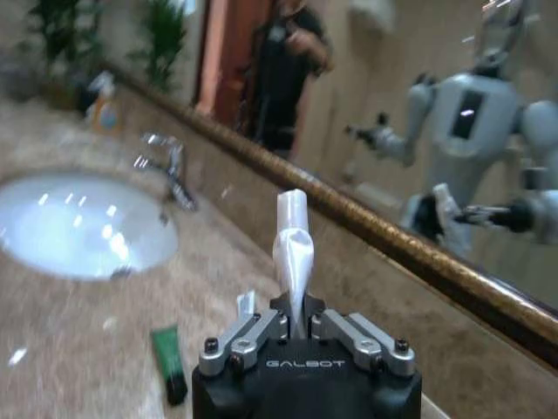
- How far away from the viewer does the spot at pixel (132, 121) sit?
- About 1192 mm.
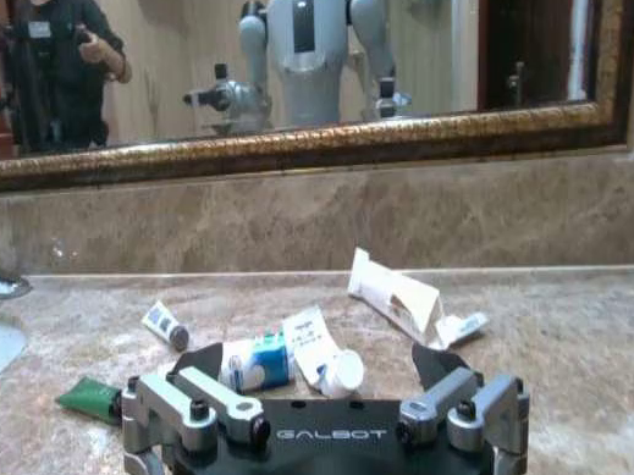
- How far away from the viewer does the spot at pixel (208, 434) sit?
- About 119 mm.
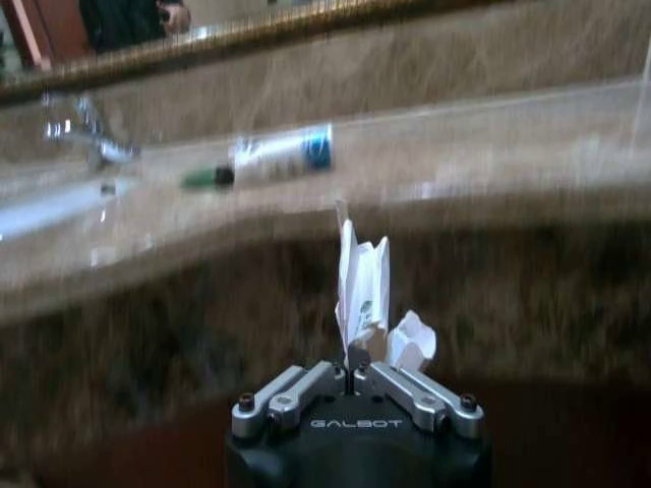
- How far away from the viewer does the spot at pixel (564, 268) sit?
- About 358 mm.
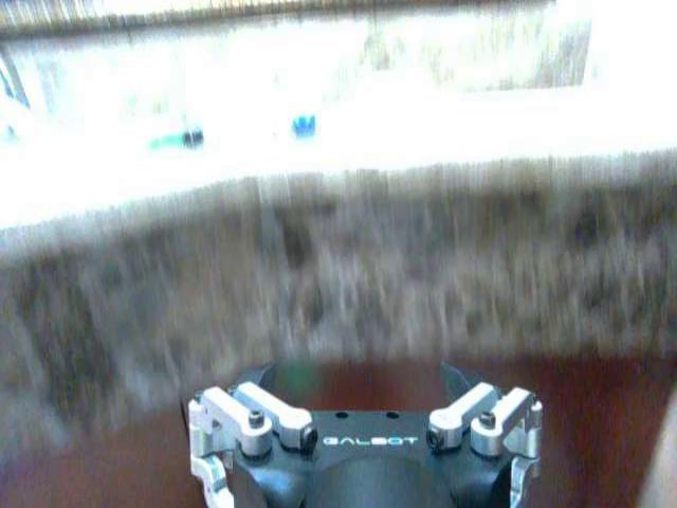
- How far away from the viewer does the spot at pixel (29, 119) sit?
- About 669 mm.
